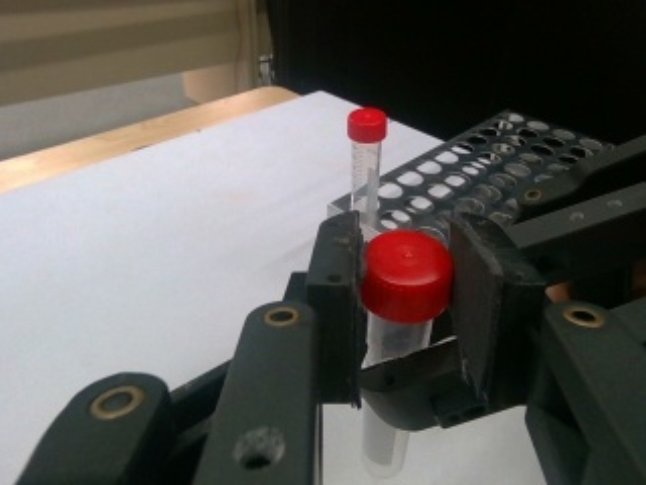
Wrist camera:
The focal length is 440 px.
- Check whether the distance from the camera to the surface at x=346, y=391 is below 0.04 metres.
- No
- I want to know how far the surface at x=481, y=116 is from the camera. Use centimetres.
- 106.1 centimetres
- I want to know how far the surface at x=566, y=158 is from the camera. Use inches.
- 12.9 inches
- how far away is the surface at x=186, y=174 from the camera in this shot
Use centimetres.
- 43.5 centimetres
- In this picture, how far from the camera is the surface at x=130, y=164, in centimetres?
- 44.4 centimetres
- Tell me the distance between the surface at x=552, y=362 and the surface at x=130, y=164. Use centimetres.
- 45.0 centimetres
